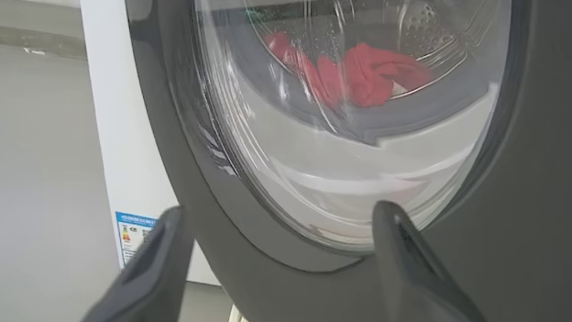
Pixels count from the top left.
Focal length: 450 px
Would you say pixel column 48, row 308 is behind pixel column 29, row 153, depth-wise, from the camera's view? No
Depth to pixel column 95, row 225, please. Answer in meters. Approx. 0.710 m
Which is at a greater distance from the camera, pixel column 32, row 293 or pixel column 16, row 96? Pixel column 16, row 96
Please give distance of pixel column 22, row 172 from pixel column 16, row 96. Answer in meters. Approx. 0.262 m
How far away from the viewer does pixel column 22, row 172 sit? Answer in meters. Approx. 0.773 m
